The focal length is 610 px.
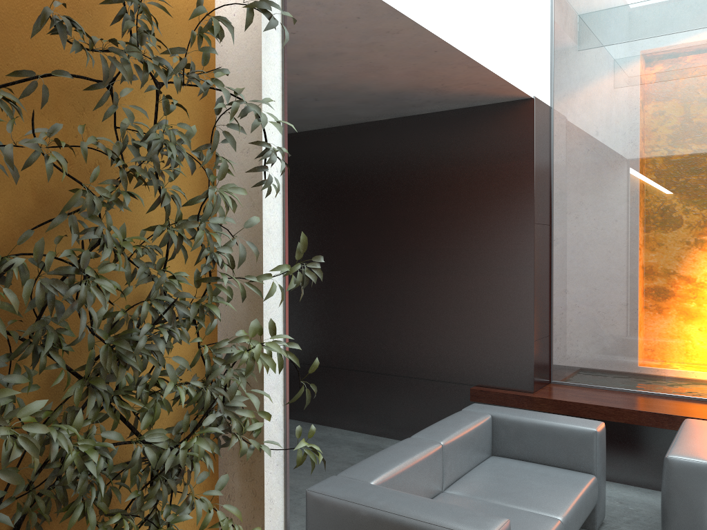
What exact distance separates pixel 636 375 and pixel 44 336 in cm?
460

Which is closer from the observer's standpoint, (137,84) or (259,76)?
(137,84)

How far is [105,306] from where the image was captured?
1.69 meters

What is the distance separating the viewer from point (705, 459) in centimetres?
322

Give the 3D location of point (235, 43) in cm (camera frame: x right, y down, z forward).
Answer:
(-46, -86, 239)

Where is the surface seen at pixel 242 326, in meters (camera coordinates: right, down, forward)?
(-0.43, 0.24, 2.40)

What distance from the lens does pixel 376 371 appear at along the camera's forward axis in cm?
583

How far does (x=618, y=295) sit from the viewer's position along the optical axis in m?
5.05

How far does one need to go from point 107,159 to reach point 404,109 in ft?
12.0

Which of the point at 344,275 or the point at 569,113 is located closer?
the point at 569,113

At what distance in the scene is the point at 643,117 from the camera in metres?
4.92

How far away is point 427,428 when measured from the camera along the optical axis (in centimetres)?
377

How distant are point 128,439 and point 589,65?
15.4 feet

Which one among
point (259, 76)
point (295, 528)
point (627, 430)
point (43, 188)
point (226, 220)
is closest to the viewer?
point (43, 188)

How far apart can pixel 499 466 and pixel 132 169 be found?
303 centimetres

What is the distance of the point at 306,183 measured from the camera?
20.5 feet

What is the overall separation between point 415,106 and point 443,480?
3.10 m

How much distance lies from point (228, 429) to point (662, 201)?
416cm

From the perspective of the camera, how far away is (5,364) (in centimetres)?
167

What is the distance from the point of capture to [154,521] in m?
1.90

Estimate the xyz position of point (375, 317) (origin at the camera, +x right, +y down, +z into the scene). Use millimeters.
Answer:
(213, 496, 5823)

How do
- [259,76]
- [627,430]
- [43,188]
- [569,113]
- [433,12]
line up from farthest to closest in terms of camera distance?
[569,113], [627,430], [433,12], [259,76], [43,188]

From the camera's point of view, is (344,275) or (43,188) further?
(344,275)
